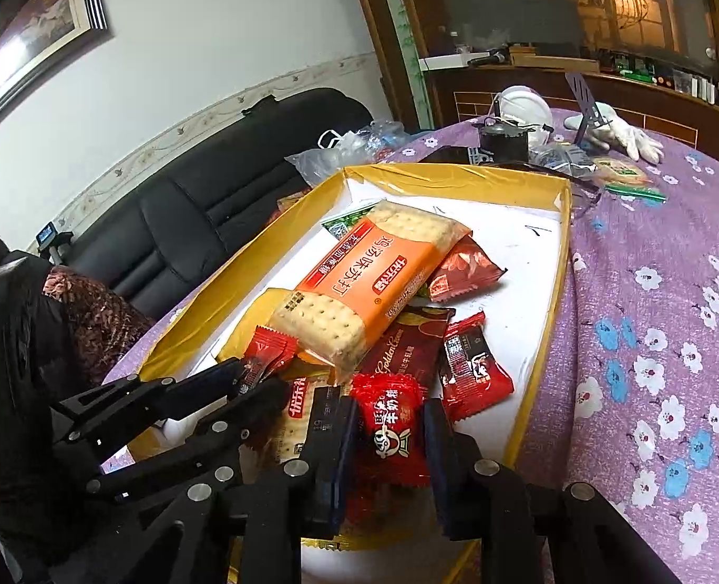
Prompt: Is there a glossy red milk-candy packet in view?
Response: Yes.

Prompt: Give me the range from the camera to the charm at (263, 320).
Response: Not found.

